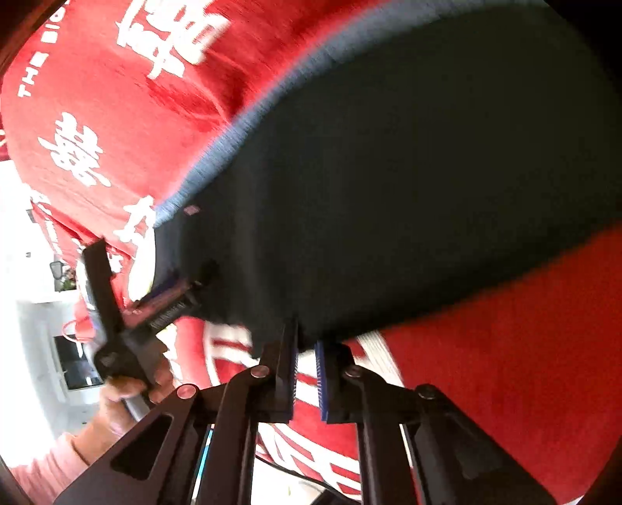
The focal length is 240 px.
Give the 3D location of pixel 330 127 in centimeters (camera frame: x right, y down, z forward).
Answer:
(1.5, -9.1, 14.4)

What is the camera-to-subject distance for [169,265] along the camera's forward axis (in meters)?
0.32

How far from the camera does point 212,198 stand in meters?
0.25

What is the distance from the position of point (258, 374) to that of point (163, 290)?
0.535 ft

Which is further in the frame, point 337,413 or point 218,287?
point 218,287

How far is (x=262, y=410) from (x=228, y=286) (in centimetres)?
16.0

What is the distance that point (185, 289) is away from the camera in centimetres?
19.4

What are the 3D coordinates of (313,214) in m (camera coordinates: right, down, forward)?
(0.003, -0.033, 0.156)

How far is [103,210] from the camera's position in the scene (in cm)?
44.3

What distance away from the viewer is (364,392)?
71 millimetres

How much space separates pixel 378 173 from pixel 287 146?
0.08 m

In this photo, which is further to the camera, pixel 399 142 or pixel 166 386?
pixel 166 386

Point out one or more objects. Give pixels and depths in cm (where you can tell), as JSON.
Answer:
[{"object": "pink sleeve", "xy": [50, 462]}, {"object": "pants", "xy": [389, 202], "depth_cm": 12.3}]

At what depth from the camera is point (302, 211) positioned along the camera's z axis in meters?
0.16

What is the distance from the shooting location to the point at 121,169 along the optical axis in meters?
0.32

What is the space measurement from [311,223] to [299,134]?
0.237 feet

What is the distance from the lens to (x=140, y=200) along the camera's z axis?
0.43 meters

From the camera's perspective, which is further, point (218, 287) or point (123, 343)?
point (218, 287)
